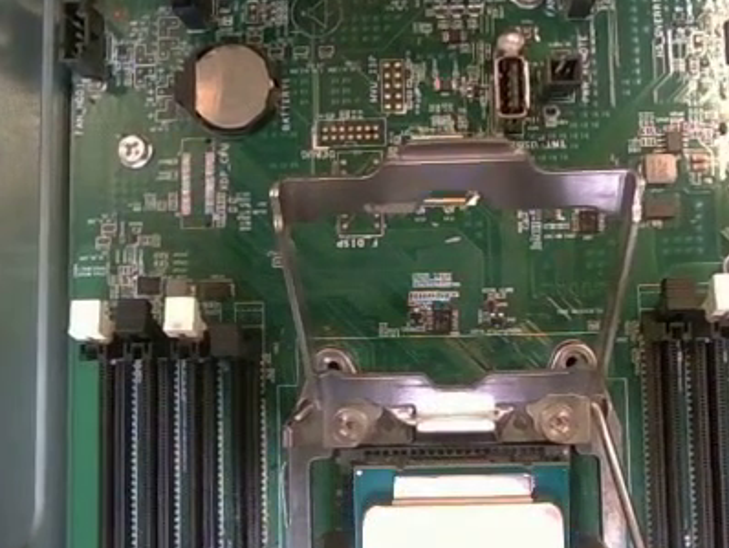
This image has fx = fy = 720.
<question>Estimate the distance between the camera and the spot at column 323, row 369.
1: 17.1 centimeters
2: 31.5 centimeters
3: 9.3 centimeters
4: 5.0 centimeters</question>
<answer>1: 17.1 centimeters</answer>
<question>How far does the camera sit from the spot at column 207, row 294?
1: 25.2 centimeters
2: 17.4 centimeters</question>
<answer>2: 17.4 centimeters</answer>
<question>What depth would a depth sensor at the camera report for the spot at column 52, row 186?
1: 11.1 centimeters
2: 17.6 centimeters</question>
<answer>2: 17.6 centimeters</answer>
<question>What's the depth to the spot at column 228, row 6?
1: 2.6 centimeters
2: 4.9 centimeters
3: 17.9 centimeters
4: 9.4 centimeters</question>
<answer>3: 17.9 centimeters</answer>
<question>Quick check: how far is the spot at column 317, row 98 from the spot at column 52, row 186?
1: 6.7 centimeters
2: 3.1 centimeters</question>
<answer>1: 6.7 centimeters</answer>
